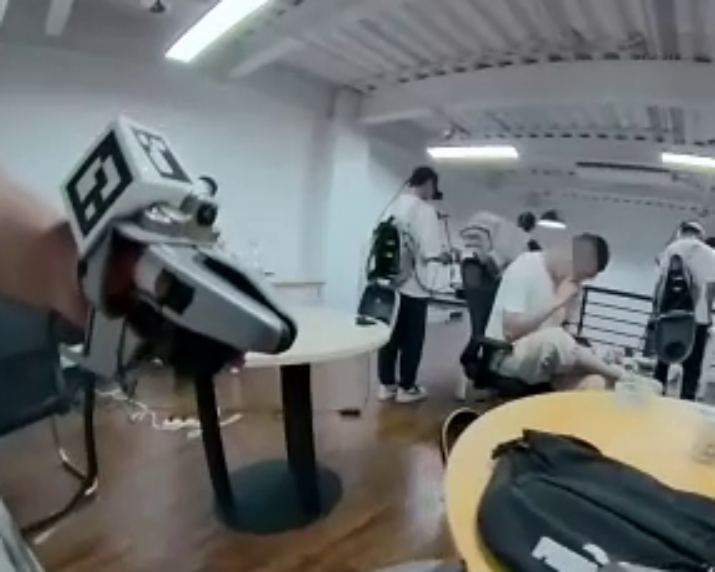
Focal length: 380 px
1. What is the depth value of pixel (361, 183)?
The depth is 515.0 cm.
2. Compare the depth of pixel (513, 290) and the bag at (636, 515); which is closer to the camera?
The bag at (636, 515) is closest.
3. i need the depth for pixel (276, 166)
Roughly 464.1 cm.
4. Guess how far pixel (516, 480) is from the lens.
About 38.0 cm from the camera.
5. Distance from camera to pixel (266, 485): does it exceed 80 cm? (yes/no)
yes
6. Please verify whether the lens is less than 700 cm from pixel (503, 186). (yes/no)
yes
